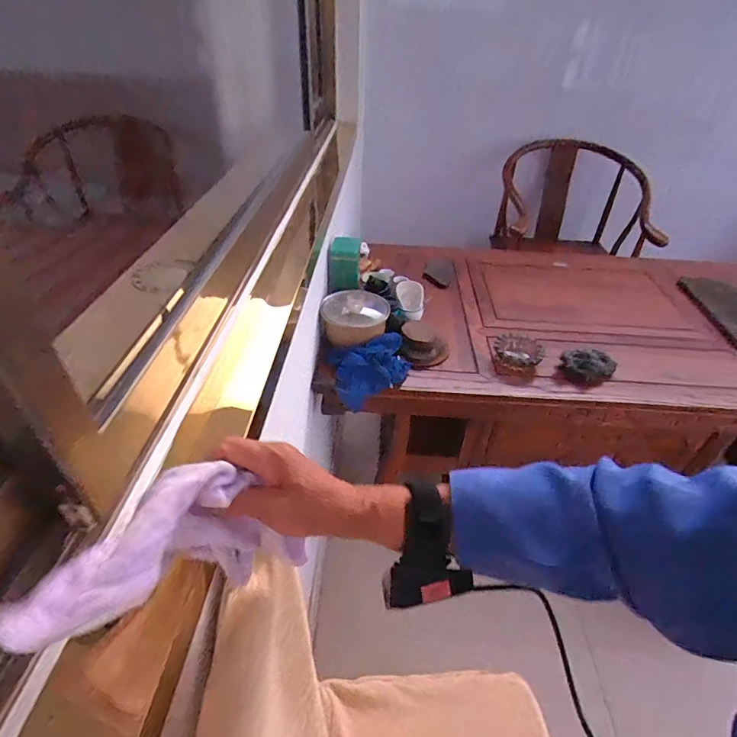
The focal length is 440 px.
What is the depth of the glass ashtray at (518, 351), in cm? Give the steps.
Endpoints: (492, 347), (544, 355)
Physical size ≈ 13.0 cm
Size in the image = √((544 − 492)² + (355 − 347)²) = 53 px
Distance = focal length × physical size ÷ size in the image = 440 × 13.0 ÷ 53 = 107.9 cm
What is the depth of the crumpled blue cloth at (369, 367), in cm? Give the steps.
Endpoints: (335, 385), (410, 364)
Physical size ≈ 18.3 cm
Size in the image = √((410 − 335)² + (385 − 364)²) = 78 px
Distance = focal length × physical size ÷ size in the image = 440 × 18.3 ÷ 78 = 103.2 cm
